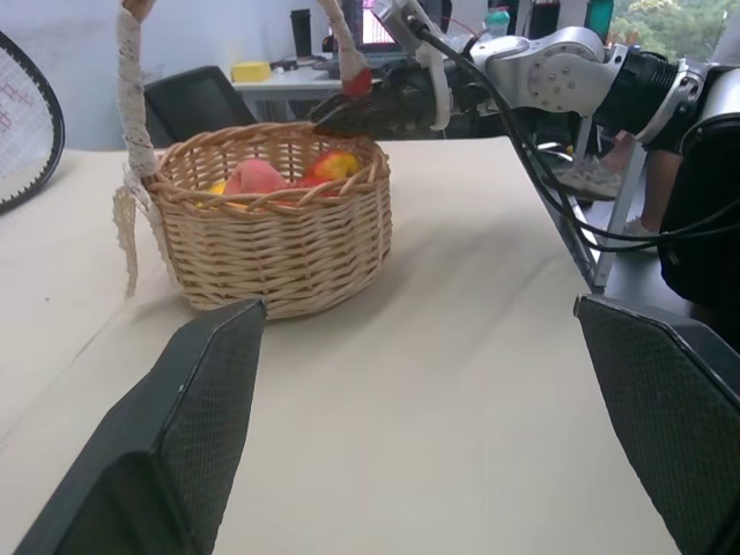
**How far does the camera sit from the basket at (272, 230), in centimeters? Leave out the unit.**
30.0

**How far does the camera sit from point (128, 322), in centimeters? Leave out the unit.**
36.8

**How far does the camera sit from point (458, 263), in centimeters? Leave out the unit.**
42.9

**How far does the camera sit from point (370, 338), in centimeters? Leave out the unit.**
33.7

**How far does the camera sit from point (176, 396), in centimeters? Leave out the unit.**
6.1

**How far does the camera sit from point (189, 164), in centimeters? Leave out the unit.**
41.0

